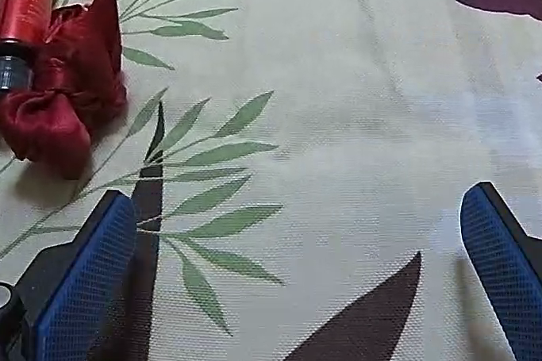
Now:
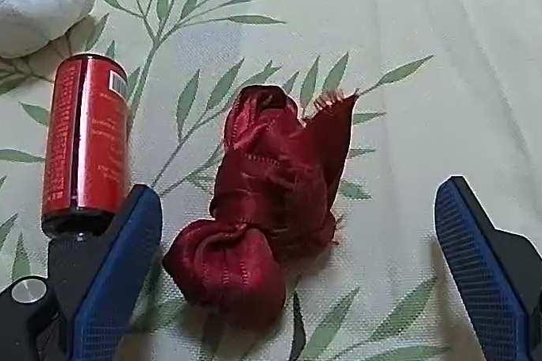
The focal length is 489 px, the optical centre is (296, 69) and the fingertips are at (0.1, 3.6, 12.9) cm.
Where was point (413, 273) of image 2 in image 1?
[253, 90]
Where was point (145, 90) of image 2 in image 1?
out of view
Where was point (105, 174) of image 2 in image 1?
[25, 20]
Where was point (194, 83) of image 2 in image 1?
out of view
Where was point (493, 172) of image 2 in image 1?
[335, 28]
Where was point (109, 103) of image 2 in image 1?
out of view
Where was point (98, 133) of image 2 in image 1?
out of view
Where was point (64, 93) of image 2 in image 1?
out of view
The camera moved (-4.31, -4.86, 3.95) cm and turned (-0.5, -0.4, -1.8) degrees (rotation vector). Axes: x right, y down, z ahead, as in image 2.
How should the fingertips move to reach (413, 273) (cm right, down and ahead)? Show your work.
Same point in image 1: (253, 90)
Lens distortion: too large to triangulate
Depth ≈ 11.8 cm
Right of the camera ≈ 3.1 cm
Down from the camera ≈ 5.4 cm
Offset = (right, down, depth) − fingertips = (3.1, 5.4, 11.8) − (0.1, 3.6, 12.9) = (3.0, 1.8, -1.1) cm
Is that point where the fingertips would close? maybe
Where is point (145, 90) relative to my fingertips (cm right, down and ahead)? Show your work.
Same point in image 1: out of view, so can't triangulate
Depth ≈ 15.7 cm
Right of the camera ≈ -5.0 cm
Down from the camera ≈ 0.7 cm
Offset = (right, down, depth) − fingertips = (-5.0, 0.7, 15.7) − (0.1, 3.6, 12.9) = (-5.1, -2.9, 2.8) cm
Is that point where the fingertips would close? no
